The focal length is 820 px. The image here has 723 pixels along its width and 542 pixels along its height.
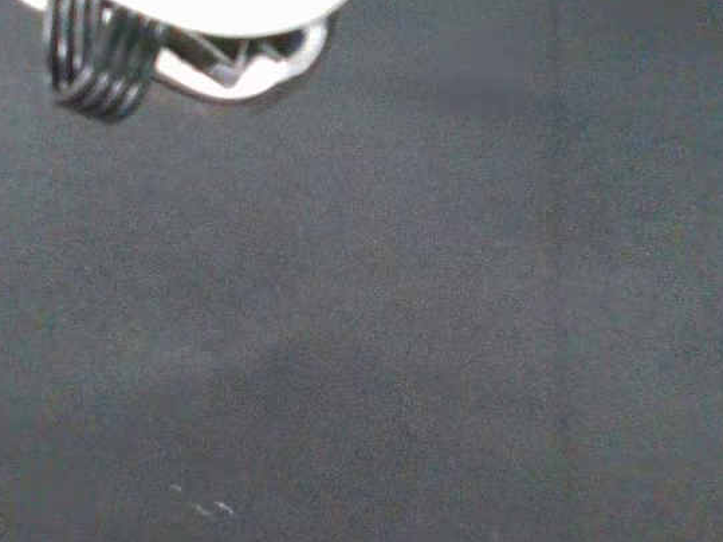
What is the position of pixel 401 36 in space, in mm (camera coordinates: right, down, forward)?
(17, -99, 347)

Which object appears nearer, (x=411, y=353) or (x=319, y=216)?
(x=411, y=353)

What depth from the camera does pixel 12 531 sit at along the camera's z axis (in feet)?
0.76

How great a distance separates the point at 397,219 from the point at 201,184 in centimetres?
7.3

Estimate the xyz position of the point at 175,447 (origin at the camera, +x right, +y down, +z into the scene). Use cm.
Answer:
(-5.6, 5.3, 24.8)

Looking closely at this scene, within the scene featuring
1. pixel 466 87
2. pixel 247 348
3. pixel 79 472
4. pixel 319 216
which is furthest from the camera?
pixel 466 87

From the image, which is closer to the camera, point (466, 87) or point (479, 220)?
point (479, 220)

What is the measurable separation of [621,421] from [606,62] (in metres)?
0.16

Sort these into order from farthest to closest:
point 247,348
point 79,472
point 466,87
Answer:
point 466,87 > point 247,348 > point 79,472

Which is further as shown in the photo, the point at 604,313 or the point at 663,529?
the point at 604,313

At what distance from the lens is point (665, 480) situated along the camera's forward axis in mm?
254

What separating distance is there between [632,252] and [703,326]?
3.5 centimetres

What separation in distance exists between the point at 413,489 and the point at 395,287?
0.229 feet

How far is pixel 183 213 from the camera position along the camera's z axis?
29.2cm

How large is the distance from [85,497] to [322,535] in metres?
0.07

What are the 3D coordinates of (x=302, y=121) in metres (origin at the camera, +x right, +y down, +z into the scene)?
(-0.023, -0.058, 0.319)

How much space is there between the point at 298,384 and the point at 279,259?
0.05 m

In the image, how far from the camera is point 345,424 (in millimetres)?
255

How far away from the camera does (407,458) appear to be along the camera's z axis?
0.25 m

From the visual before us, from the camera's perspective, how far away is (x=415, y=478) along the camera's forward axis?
0.815ft

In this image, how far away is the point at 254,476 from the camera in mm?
245

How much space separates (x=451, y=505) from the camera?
9.64 inches

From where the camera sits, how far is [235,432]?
0.826 ft
